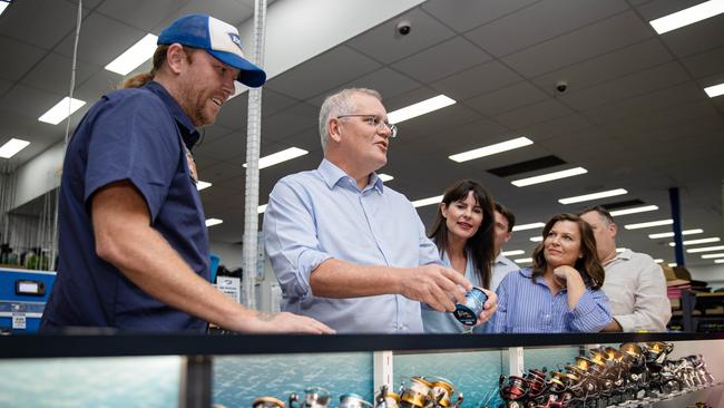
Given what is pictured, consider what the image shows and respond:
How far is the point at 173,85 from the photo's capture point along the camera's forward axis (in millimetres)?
1480

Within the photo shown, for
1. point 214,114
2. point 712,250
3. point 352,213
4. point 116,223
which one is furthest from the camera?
point 712,250

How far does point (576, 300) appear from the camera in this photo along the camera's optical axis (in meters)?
2.51

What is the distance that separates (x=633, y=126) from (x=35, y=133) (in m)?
8.20

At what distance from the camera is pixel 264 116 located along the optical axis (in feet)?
22.2

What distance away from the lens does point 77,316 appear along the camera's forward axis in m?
1.22

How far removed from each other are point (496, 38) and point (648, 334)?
11.3ft

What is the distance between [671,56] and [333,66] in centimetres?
317

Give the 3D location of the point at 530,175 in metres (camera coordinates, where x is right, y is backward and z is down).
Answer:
(2.76, -9.45, -0.47)

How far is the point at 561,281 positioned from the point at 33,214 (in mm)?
11102

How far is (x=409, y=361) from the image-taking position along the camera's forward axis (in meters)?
1.36

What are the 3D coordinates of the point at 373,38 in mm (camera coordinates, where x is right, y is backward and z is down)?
(100, -4953, -1421)

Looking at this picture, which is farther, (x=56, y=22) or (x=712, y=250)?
(x=712, y=250)

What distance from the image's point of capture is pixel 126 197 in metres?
1.11

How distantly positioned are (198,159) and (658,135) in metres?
6.41

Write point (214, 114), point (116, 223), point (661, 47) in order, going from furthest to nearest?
point (661, 47), point (214, 114), point (116, 223)

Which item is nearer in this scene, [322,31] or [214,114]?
[214,114]

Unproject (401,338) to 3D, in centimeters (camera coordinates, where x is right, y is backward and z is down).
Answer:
(7, -101, 24)

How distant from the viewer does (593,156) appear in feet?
27.8

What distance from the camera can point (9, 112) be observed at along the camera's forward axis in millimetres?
7480

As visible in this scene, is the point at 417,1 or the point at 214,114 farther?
the point at 417,1

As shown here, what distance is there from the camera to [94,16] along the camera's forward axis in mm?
5242

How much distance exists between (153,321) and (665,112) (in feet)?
23.1
